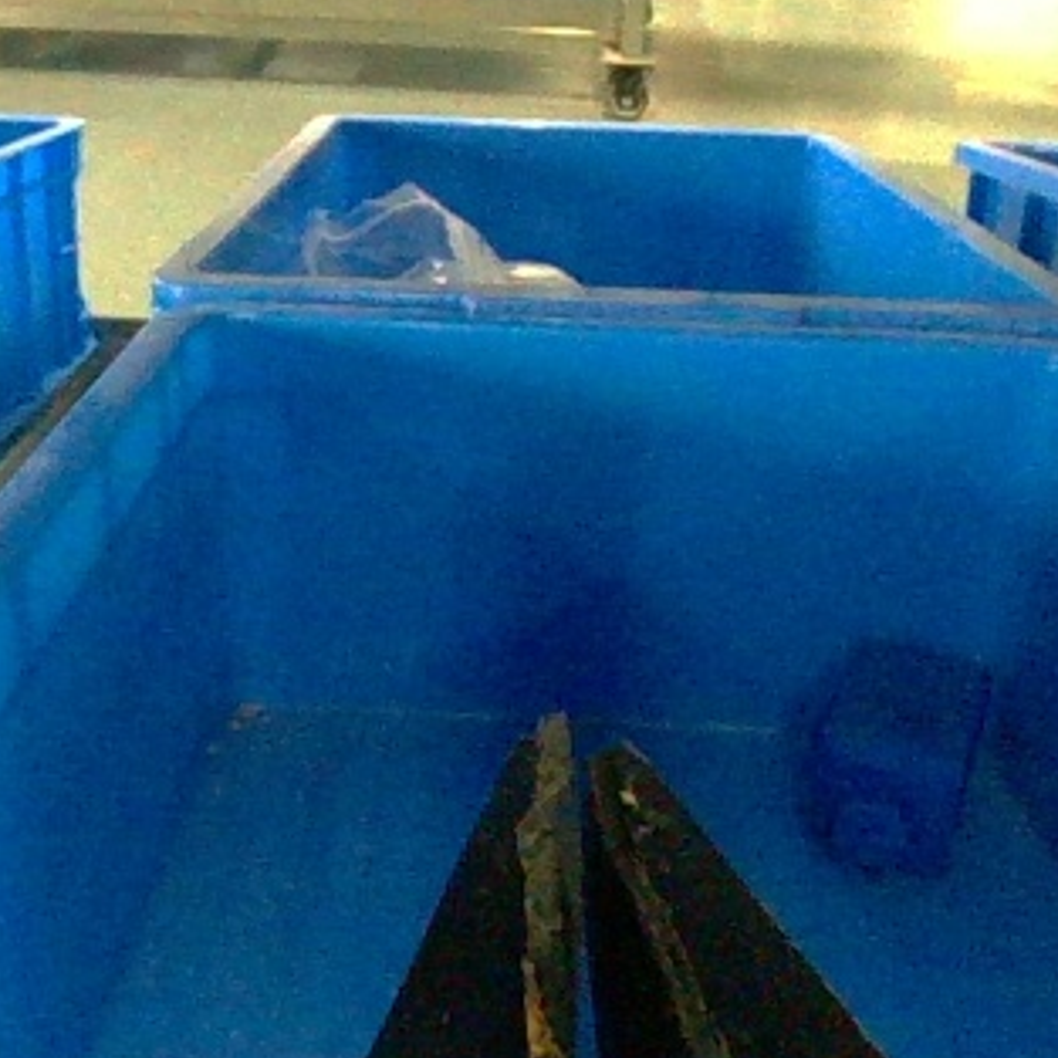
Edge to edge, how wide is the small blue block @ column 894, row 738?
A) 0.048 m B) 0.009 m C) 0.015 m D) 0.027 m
A) 0.048 m
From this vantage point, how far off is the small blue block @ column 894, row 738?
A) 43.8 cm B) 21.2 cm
A) 43.8 cm
